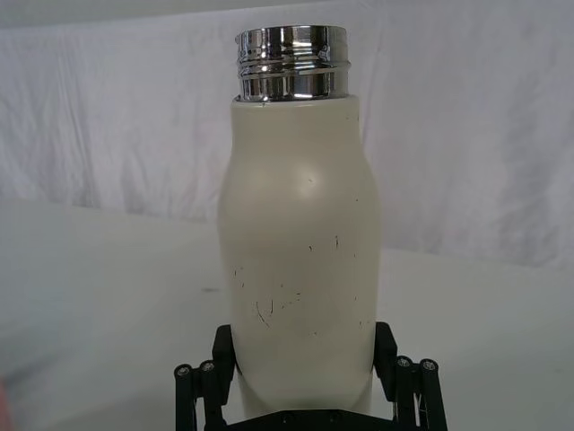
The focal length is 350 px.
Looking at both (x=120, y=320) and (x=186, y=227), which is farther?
(x=186, y=227)

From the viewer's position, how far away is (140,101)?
0.60m

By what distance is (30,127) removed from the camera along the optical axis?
713 millimetres

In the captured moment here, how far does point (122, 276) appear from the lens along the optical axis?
438 mm

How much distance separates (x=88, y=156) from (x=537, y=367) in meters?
0.77

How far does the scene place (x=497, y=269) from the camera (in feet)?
1.42

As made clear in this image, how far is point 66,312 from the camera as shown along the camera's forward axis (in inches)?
14.39

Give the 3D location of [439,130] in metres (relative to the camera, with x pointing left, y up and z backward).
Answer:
(-0.189, 0.116, -0.451)

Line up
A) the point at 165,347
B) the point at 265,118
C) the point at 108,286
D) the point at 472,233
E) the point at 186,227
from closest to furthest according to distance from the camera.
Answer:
the point at 265,118
the point at 165,347
the point at 108,286
the point at 472,233
the point at 186,227

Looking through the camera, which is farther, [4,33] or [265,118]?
[4,33]

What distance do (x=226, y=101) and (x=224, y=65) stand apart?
5.2 cm

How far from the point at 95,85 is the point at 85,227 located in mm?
254

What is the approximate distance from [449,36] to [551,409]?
1.271 ft

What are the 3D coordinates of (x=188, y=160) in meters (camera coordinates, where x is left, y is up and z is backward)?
(0.180, 0.105, -0.612)

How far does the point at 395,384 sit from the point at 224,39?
519 mm

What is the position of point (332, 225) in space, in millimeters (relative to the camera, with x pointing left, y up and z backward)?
(-13, -2, -118)

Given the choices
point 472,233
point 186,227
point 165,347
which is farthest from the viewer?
point 186,227

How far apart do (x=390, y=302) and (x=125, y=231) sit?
44.0 centimetres

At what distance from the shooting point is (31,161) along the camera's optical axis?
0.75 meters

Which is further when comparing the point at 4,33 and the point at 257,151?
the point at 4,33

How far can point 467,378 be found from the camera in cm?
27.2

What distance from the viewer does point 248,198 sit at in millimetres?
119

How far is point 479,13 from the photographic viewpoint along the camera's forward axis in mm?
396
